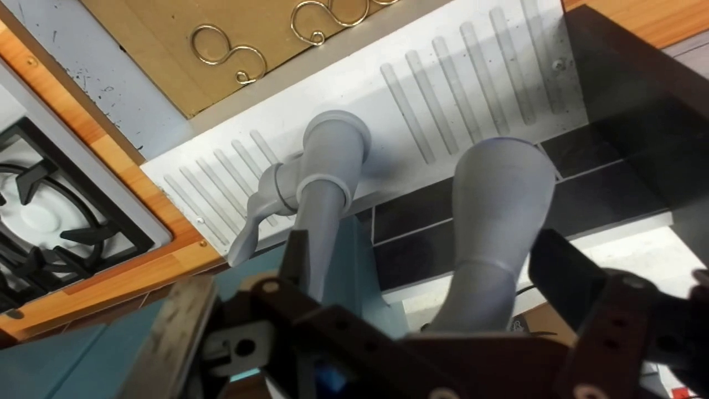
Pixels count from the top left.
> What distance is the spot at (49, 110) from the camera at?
It's about 31.6 centimetres away.
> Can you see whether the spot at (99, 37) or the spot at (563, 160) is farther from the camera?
Farther: the spot at (99, 37)
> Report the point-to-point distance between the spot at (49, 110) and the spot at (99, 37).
I get 8.7 centimetres.
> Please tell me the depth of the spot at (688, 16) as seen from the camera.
Its depth is about 23.8 centimetres.
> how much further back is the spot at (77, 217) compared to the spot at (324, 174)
11.3 centimetres behind.
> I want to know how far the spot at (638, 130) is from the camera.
Approximately 20.0 centimetres.
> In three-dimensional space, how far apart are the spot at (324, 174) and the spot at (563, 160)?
It's about 15.6 centimetres.
